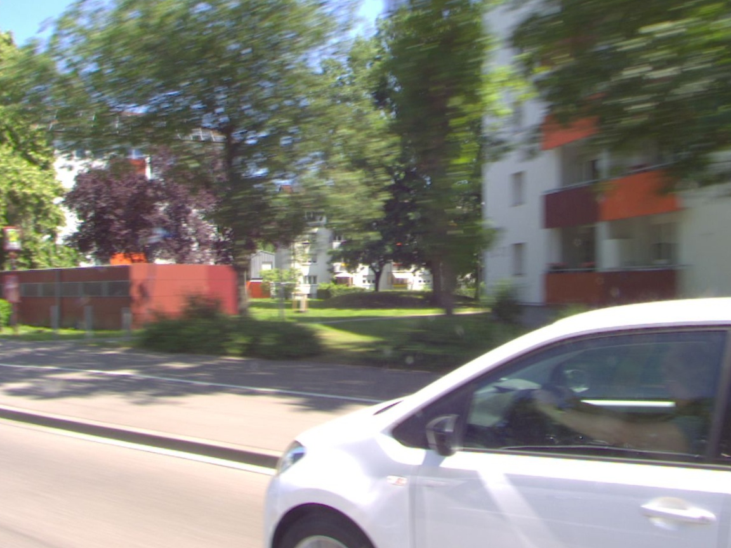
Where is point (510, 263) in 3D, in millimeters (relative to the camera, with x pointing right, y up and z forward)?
(5738, 379, 24614)

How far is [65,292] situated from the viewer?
79.5 ft

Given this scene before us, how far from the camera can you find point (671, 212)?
16798 millimetres

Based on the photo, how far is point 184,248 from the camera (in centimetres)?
3475

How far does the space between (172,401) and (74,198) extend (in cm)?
3497

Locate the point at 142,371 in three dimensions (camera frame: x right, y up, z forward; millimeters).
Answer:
(-3793, -1604, 10572)

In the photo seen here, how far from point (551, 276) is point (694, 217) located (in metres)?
5.75

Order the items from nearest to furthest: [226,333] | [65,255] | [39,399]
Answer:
[39,399], [226,333], [65,255]

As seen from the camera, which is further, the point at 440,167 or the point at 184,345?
the point at 184,345

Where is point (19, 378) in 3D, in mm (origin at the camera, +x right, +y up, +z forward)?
(-5575, -1624, 10033)

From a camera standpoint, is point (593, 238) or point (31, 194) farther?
point (31, 194)

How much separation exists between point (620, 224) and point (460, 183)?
9674mm

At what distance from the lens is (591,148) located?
9200mm

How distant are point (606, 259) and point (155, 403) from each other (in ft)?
50.0

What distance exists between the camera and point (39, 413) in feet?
24.5

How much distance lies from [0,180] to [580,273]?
963 inches

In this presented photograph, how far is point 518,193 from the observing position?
962 inches

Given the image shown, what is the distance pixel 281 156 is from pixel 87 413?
31.7 ft

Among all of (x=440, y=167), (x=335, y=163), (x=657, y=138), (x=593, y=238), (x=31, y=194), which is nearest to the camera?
(x=657, y=138)

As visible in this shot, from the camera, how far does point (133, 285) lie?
21369mm

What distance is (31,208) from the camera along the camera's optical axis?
29.4 m

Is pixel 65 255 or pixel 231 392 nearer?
pixel 231 392

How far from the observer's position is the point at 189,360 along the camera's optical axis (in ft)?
38.8
